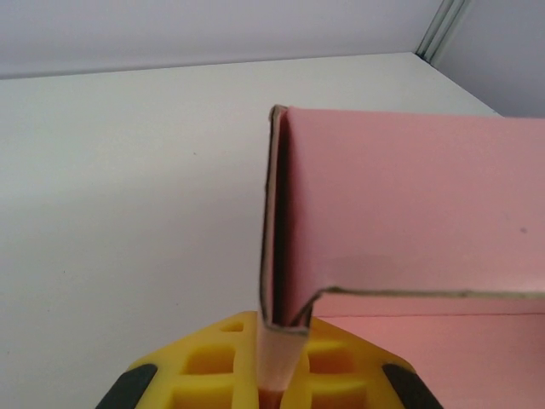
[request] How far back from the lens is the spot at pixel x=364, y=95, in cm? Reply in plain English.
[reply] The depth of the spot at pixel x=364, y=95 is 49.4 centimeters.
[request] The spot at pixel x=203, y=182: more than 17 centimeters from the lens or not? True or false?
[reply] true
[request] Depth reading at the spot at pixel x=481, y=31, in cm? Reply in plain English.
[reply] The depth of the spot at pixel x=481, y=31 is 61.1 centimeters.
[request] What's the as-the-crow-flies distance from the spot at pixel x=364, y=95 to the spot at pixel x=203, y=182, in cm? Reply in plain English.
[reply] A straight line from the spot at pixel x=364, y=95 to the spot at pixel x=203, y=182 would be 30.6 centimeters long.
[request] closer to camera: the spot at pixel x=142, y=319 or the spot at pixel x=145, y=55? Reply in plain English.
[reply] Of the spot at pixel x=145, y=55 and the spot at pixel x=142, y=319, the one nearer the lens is the spot at pixel x=142, y=319.
[request] Can you tell how far the spot at pixel x=240, y=264 is from the camera, in cm? Reply in plain English.
[reply] Looking through the camera, the spot at pixel x=240, y=264 is about 26.6 centimeters away.
[request] What distance separates the spot at pixel x=60, y=218 from the camera, in cm? Reply in plain English.
[reply] The range from the camera to the spot at pixel x=60, y=218 is 26.0 centimeters.
